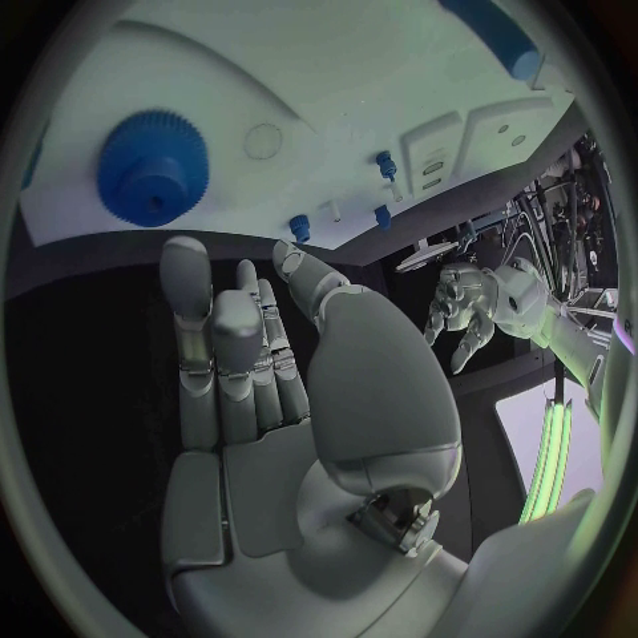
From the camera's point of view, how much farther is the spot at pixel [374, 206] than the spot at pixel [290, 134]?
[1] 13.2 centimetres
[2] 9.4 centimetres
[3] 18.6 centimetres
[1] 13.2 centimetres
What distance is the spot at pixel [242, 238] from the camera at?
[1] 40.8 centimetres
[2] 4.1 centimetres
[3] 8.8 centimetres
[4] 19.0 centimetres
[4] 19.0 centimetres
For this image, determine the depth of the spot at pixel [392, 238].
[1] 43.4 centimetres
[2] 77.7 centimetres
[1] 43.4 centimetres
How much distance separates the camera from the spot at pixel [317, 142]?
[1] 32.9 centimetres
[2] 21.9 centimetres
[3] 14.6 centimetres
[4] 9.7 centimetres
[4] 9.7 centimetres
